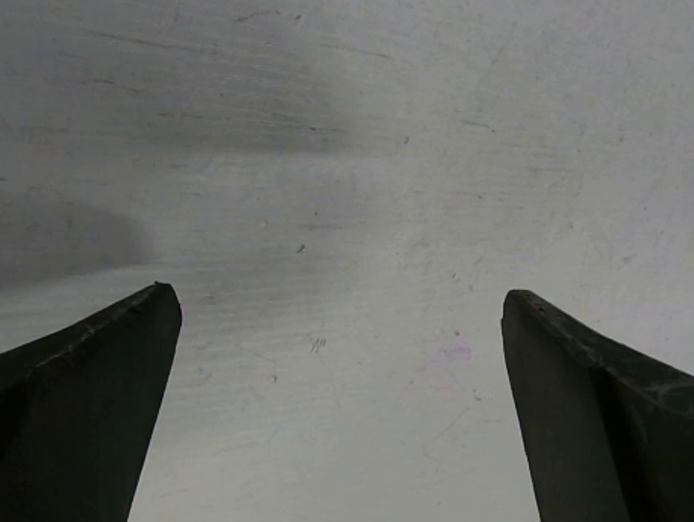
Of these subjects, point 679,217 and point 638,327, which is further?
point 638,327

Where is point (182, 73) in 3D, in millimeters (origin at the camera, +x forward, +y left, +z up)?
(136, 38, 43)

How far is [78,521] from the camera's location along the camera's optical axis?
10.3 centimetres

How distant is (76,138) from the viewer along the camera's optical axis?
13.5 centimetres

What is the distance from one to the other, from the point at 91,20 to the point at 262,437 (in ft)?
0.529

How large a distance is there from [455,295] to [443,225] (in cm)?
3.8

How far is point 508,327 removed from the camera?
5.70 inches

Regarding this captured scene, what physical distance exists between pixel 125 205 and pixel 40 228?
20mm

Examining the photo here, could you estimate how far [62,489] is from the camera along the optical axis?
0.098 meters

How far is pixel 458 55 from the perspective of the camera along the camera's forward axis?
168 millimetres

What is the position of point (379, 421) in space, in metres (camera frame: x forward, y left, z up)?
(0.261, -0.014, -0.069)

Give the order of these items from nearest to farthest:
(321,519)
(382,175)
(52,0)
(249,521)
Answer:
(52,0), (382,175), (249,521), (321,519)

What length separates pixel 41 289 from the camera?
153 millimetres

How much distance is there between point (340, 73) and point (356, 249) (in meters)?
0.061

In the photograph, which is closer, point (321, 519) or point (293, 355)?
point (293, 355)

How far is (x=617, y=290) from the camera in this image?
292mm

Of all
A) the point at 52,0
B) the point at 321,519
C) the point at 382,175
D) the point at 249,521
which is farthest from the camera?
the point at 321,519

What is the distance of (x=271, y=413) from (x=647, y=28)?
7.48 inches

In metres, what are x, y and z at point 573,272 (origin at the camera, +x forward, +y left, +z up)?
(0.263, -0.101, -0.005)

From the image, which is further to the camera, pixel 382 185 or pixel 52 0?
pixel 382 185

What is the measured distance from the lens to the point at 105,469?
11.3cm

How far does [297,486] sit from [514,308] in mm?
163

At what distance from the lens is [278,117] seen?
15.4 cm
